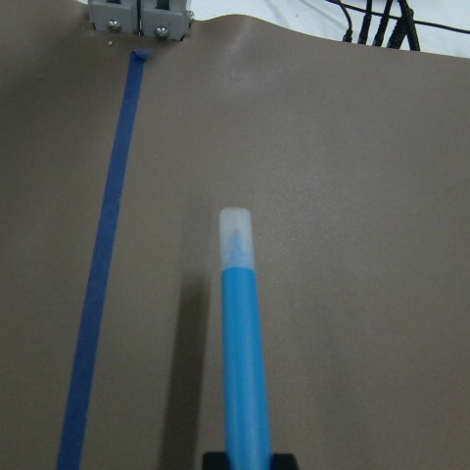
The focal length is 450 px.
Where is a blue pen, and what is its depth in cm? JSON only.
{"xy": [247, 433], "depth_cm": 14.8}
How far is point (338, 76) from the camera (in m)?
0.331
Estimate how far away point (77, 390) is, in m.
0.210
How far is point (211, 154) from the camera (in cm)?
28.4
